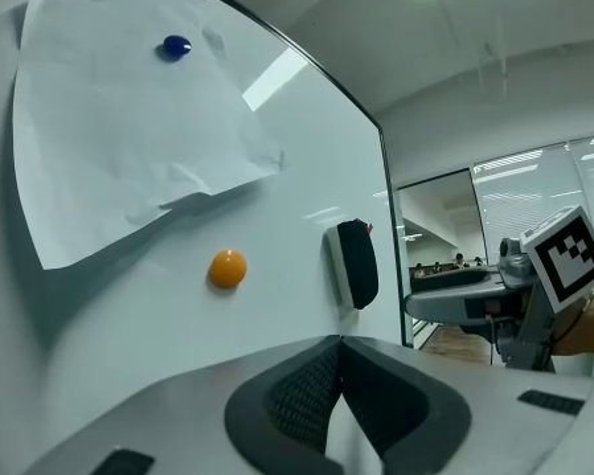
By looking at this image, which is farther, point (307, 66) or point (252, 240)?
point (307, 66)

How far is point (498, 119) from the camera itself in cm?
127.7

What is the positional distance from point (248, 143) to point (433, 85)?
2.94 m

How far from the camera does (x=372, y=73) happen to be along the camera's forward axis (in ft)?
5.98

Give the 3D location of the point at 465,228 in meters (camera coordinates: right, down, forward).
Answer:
(2.162, -0.130, 2.025)

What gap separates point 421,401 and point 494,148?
8.460ft

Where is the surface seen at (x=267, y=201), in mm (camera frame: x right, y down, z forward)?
(-31, -37, 211)

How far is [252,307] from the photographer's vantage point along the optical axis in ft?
0.59

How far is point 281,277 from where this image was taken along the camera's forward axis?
0.21 m

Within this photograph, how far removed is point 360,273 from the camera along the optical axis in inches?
9.46

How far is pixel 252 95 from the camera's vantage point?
8.40 inches

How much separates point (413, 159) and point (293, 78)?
243.3 cm

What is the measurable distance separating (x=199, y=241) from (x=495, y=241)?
239.7cm

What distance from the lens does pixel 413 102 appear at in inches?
80.47

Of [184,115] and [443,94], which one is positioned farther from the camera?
[443,94]

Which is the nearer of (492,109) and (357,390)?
(357,390)

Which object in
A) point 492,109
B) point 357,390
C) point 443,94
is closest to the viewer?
point 357,390

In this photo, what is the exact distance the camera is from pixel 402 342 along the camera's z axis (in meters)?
0.37

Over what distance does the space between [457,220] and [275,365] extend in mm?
2963

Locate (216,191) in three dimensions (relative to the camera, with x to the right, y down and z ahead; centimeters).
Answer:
(-6.3, -3.5, 15.4)

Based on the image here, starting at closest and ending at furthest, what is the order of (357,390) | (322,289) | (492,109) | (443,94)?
(357,390) → (322,289) → (492,109) → (443,94)

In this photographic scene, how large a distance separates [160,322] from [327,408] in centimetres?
12.5

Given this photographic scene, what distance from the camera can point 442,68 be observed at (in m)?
1.47
